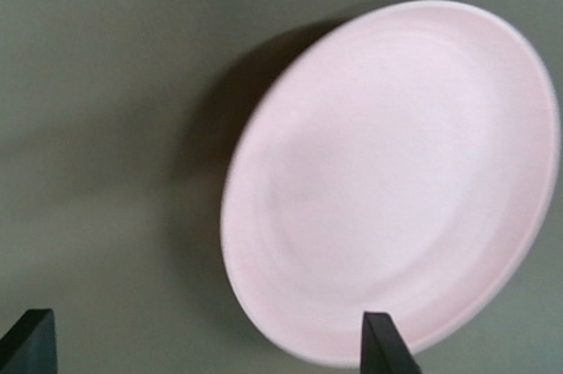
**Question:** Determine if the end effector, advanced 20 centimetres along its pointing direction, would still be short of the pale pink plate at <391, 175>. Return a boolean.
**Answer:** False

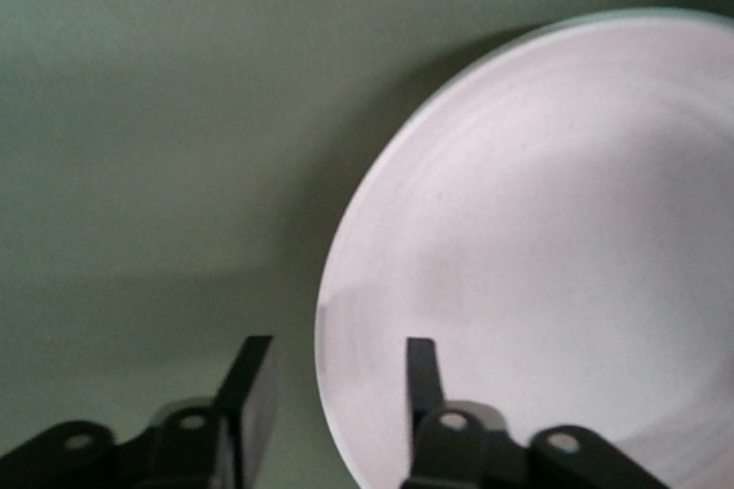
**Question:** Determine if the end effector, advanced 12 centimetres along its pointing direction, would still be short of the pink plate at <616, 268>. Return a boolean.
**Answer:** False

